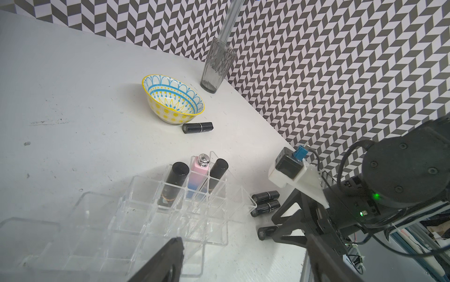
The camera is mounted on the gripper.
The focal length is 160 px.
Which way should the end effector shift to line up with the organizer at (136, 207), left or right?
Left
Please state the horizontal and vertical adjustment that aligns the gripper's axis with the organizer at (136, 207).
Left: 13.6 cm, down: 6.7 cm
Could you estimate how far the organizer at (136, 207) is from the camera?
20.7 cm
